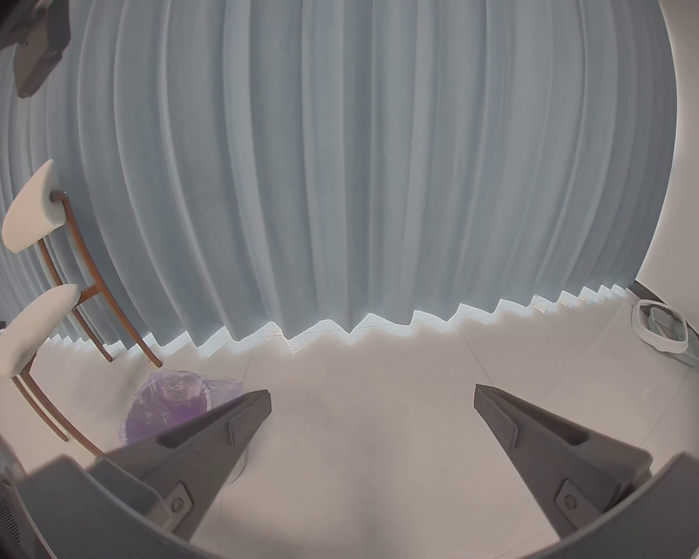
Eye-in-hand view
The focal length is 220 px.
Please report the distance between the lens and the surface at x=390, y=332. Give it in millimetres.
786 mm
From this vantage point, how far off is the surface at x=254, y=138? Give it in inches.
17.9 in
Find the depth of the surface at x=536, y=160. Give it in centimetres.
47.5 cm
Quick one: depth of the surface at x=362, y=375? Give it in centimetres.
65.3 cm
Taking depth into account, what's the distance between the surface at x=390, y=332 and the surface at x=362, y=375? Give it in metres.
0.200 m
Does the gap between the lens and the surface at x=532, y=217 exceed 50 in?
No
